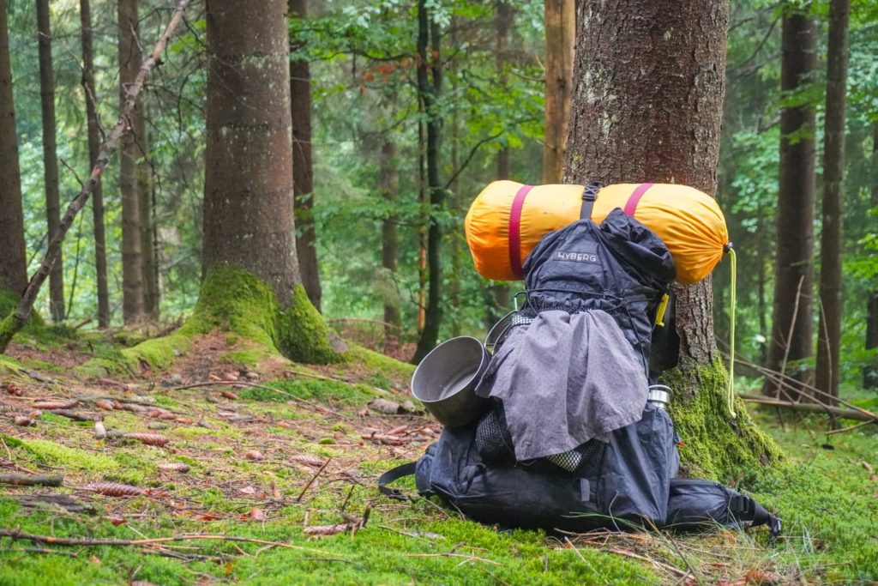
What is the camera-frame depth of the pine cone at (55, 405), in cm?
440.6
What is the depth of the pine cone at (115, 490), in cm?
306.6
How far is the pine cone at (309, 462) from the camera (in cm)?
425.8
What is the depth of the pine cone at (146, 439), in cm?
405.1
